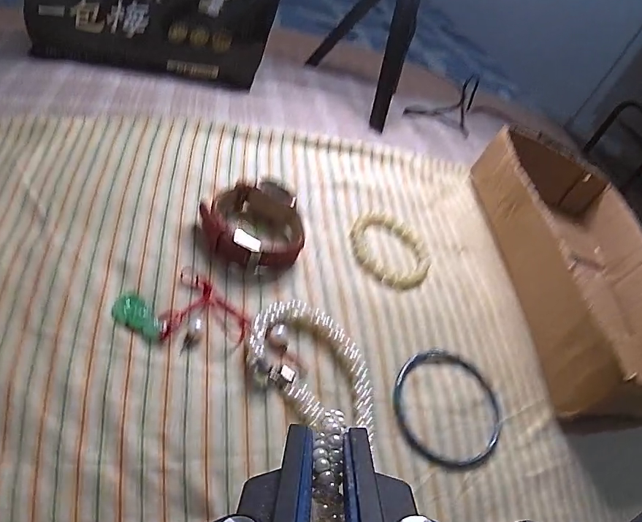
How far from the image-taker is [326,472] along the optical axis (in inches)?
4.44

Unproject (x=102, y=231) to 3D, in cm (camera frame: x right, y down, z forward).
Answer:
(-12.2, -2.0, 23.3)

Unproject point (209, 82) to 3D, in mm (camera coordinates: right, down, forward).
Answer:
(-100, -163, 378)

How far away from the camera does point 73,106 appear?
0.979 ft

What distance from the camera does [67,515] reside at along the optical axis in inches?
5.37

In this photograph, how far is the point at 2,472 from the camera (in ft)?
0.444

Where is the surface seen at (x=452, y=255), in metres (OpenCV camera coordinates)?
(0.097, -0.006, 0.324)

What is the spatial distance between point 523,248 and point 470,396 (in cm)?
12.9

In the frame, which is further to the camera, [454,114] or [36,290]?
[454,114]

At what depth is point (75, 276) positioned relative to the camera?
0.681ft

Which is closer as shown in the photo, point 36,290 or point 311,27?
point 36,290

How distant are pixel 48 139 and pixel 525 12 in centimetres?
194.0

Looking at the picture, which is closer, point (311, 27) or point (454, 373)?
point (454, 373)

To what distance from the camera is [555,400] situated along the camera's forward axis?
256 mm

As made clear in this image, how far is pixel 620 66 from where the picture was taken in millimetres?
1735

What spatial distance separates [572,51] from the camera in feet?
5.585

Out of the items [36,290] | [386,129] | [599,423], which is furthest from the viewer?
[386,129]

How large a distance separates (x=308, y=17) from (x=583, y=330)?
2.083 ft

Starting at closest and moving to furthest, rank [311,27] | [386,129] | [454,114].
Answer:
[386,129], [454,114], [311,27]

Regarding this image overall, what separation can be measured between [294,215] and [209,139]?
101 millimetres

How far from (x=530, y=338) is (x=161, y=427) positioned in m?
0.248

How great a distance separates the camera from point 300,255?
0.272 metres

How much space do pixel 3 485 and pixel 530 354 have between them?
31.6cm
